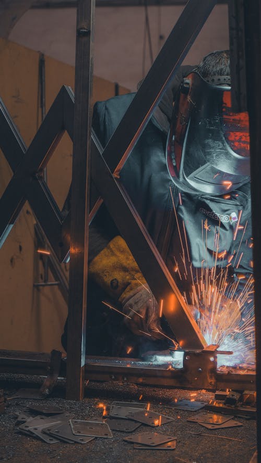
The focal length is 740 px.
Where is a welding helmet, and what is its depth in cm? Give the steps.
Pixel: (207, 138)
Endpoints: (198, 73), (212, 194)
Span in pixels = sqrt((212 - 198)**2 + (194 - 73)**2) = 122 px
Physical span ~ 30.2 cm
Distance = focal length * physical span / span in pixels = 740 * 30.2 / 122 = 183.2 cm
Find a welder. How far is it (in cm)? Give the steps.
Pixel: (162, 184)
Endpoints: (118, 353), (225, 51)
Span in pixels = sqrt((225 - 118)**2 + (353 - 51)**2) = 320 px
Physical span ~ 91.6 cm
Distance = focal length * physical span / span in pixels = 740 * 91.6 / 320 = 211.8 cm
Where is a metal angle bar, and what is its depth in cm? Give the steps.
Pixel: (146, 253)
Endpoints: (93, 141), (196, 347)
Span in pixels = sqrt((196 - 93)**2 + (347 - 141)**2) = 230 px
Physical span ~ 52.8 cm
Distance = focal length * physical span / span in pixels = 740 * 52.8 / 230 = 169.9 cm
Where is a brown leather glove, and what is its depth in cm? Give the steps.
Pixel: (127, 287)
Endpoints: (104, 248), (155, 338)
Span in pixels = sqrt((155 - 104)**2 + (338 - 248)**2) = 103 px
Physical span ~ 28.6 cm
Distance = focal length * physical span / span in pixels = 740 * 28.6 / 103 = 205.5 cm
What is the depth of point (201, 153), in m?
1.843
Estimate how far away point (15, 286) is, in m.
2.695
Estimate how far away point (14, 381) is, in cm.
178.3
